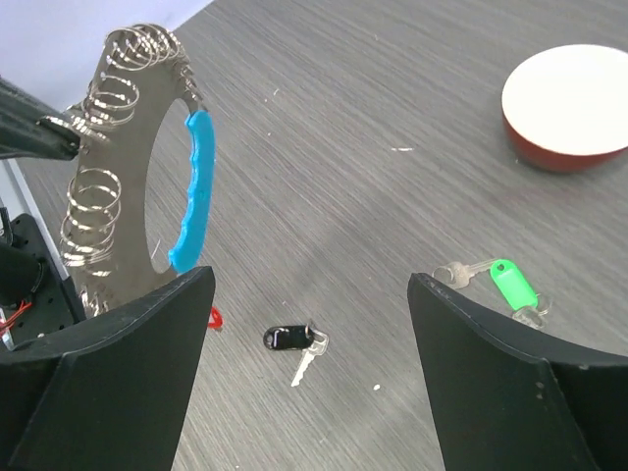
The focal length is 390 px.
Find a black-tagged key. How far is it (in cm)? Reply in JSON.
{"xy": [288, 338], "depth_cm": 35.0}
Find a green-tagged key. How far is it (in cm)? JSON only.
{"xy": [506, 275], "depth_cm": 32.5}
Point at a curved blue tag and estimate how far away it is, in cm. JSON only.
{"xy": [183, 255], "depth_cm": 22.7}
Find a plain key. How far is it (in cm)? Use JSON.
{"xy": [454, 274], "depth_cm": 34.1}
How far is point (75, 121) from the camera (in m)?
0.17
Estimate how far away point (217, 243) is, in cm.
41.4
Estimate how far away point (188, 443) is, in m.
0.34
